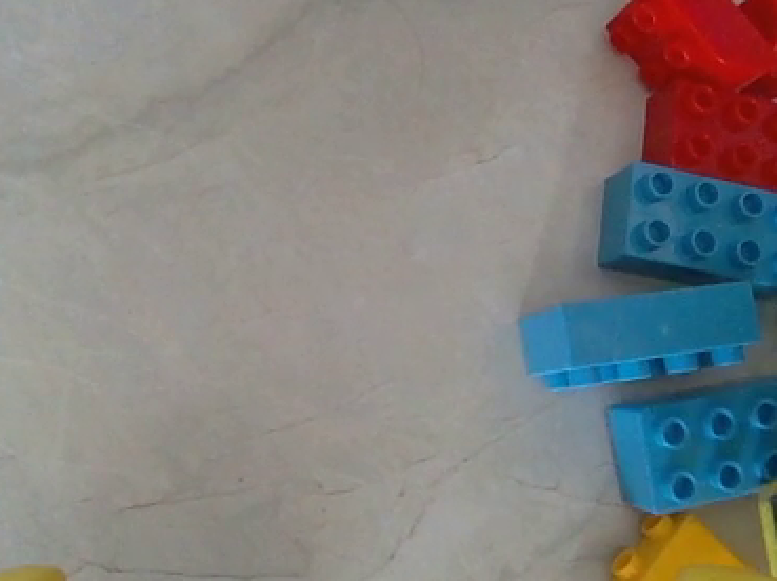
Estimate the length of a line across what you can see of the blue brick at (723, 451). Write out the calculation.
Real span ≈ 3.3 cm
Endpoints: (711, 387), (732, 497)
Apparent span = √((732 - 711)² + (497 - 387)²) = 112 px
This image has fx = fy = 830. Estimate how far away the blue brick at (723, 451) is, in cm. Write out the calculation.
Depth = focal length × real span / apparent span = 830 × 3.3 / 112 = 24.5 cm
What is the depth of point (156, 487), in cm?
23.6
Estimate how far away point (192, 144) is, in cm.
25.5
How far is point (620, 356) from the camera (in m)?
0.236
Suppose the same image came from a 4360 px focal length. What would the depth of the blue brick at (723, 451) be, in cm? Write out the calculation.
Depth = focal length × real span / apparent span = 4360 × 3.3 / 112 = 128.5 cm
